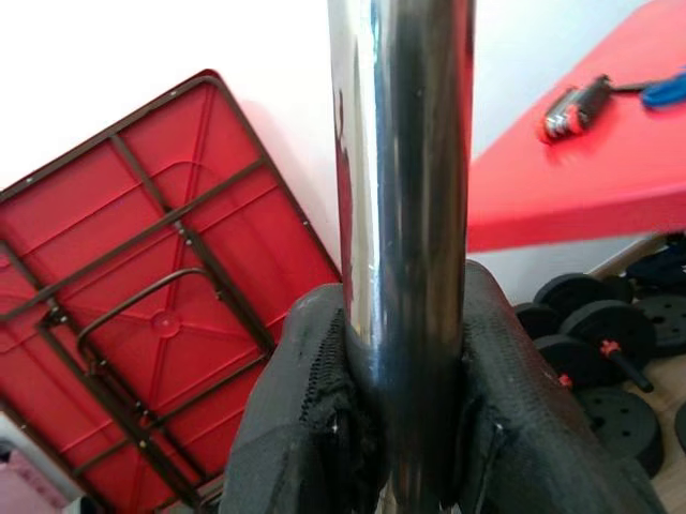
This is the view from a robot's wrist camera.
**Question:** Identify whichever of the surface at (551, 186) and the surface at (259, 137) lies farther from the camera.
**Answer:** the surface at (259, 137)

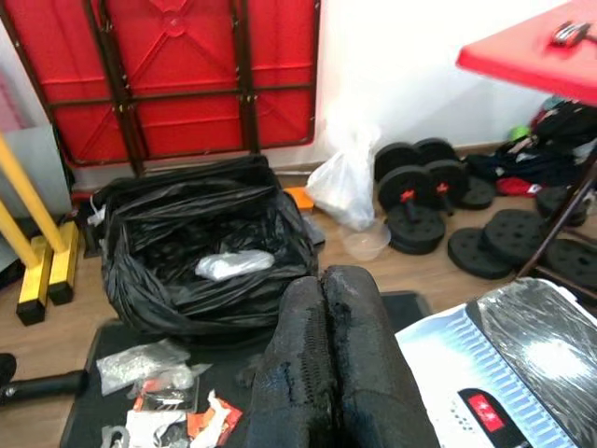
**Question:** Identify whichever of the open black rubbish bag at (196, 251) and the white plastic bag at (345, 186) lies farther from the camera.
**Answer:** the white plastic bag

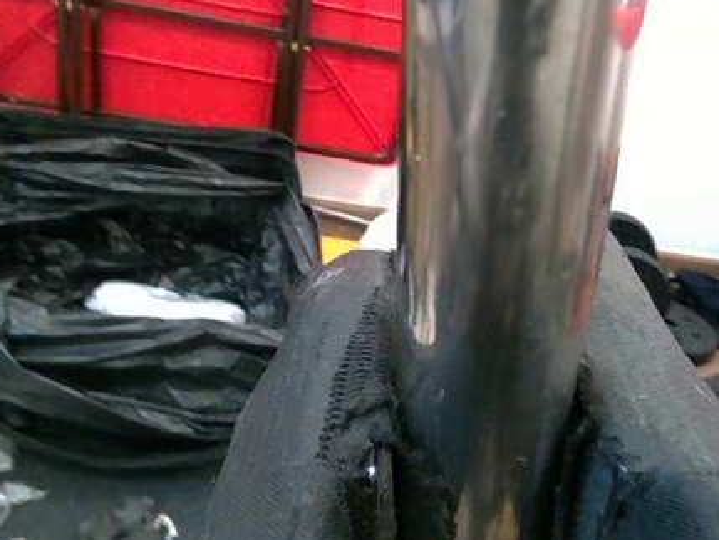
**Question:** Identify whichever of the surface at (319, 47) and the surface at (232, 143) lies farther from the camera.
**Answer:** the surface at (319, 47)

